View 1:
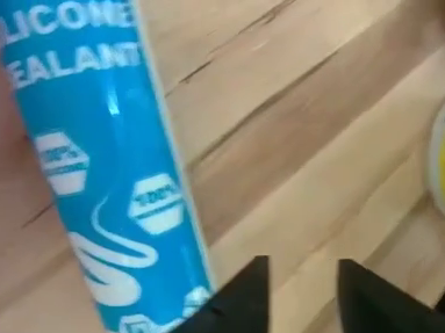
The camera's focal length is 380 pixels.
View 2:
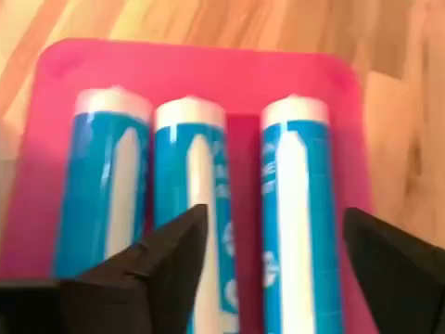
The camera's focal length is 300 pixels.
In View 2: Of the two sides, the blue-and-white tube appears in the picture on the right.
